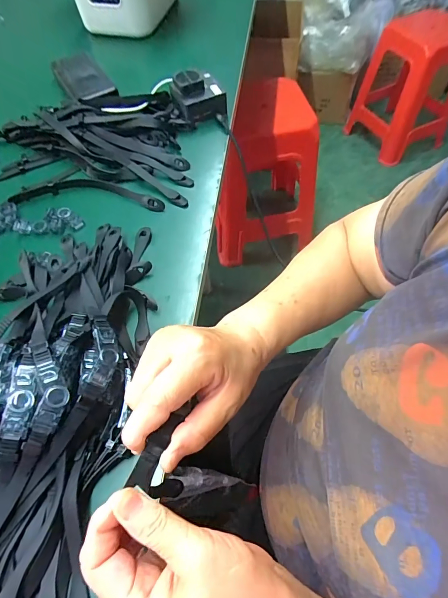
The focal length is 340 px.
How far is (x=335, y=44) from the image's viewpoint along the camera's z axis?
1748mm

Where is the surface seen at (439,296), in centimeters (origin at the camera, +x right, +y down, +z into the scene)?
(13.2, -0.1, 20.2)

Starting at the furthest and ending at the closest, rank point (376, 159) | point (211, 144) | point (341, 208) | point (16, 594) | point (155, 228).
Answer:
point (376, 159) → point (341, 208) → point (211, 144) → point (155, 228) → point (16, 594)

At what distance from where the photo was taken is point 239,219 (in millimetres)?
1307

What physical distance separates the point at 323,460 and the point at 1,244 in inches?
18.49

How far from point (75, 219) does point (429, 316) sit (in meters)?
0.438

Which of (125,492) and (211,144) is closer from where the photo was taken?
(125,492)

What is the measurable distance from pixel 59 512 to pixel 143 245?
0.305 m

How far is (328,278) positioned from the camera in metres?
0.344

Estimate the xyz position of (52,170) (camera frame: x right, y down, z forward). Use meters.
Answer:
(-0.250, -0.184, 0.536)

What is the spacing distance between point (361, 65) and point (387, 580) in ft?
7.417

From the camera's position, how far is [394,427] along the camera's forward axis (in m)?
0.211

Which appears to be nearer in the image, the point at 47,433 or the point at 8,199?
the point at 47,433

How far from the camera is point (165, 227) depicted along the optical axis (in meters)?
0.473

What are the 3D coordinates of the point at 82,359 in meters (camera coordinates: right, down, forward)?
(-0.138, 0.061, 0.333)

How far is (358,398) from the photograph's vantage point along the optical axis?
9.27 inches

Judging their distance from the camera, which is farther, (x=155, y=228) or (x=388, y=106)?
(x=388, y=106)

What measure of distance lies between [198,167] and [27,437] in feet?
1.385

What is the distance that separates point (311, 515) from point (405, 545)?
0.379 ft

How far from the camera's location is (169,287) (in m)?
0.414

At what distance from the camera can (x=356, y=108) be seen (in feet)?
6.234

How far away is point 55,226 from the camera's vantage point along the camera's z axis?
1.550 ft

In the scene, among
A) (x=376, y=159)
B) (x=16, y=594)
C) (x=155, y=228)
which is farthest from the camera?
(x=376, y=159)
